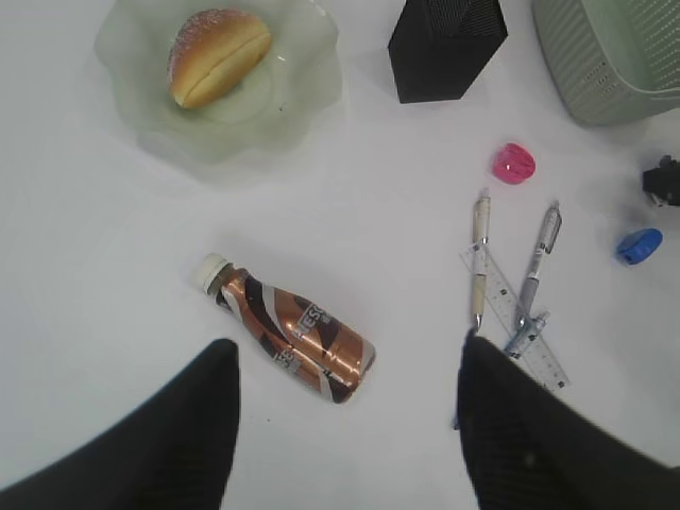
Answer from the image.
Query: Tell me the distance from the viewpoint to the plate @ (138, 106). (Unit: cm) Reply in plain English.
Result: From the viewpoint of this photo, the plate @ (138, 106) is 46.7 cm away.
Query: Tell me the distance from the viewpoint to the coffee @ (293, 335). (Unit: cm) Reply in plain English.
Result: From the viewpoint of this photo, the coffee @ (293, 335) is 41.7 cm away.
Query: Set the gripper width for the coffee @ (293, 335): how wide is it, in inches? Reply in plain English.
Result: The breadth of the coffee @ (293, 335) is about 2.0 in.
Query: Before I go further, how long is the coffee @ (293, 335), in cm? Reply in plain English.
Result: The maximum extent of the coffee @ (293, 335) is roughly 16.1 cm.
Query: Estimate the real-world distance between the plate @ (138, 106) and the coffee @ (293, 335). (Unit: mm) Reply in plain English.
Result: Taking depth into account, the plate @ (138, 106) and the coffee @ (293, 335) are 245 mm apart.
